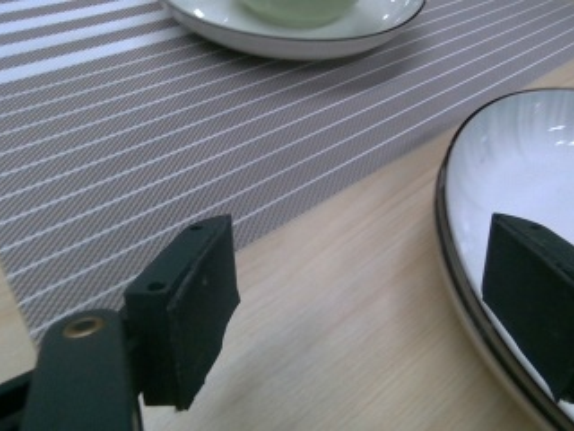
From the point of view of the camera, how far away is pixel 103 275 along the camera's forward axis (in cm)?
15.6

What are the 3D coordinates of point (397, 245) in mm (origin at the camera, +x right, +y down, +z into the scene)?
(49, 13, 170)

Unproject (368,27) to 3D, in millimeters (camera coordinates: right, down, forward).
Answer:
(55, -126, 257)

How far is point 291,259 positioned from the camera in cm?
16.3

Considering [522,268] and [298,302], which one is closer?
[522,268]

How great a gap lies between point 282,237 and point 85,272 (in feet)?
0.25

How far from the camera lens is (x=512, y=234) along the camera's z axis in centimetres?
8.2

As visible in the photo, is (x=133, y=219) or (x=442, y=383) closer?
(x=442, y=383)

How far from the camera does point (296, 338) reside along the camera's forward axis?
14.5 centimetres

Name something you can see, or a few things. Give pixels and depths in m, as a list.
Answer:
- white plate [571,180]: 0.179 m

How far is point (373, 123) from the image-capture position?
0.21 m

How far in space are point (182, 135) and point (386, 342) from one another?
0.14 metres

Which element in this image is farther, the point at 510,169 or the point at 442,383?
the point at 510,169

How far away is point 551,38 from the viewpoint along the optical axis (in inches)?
11.30

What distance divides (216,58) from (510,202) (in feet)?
0.60

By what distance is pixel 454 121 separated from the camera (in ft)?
0.73

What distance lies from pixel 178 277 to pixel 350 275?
0.329ft

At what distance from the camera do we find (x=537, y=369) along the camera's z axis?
0.07 meters
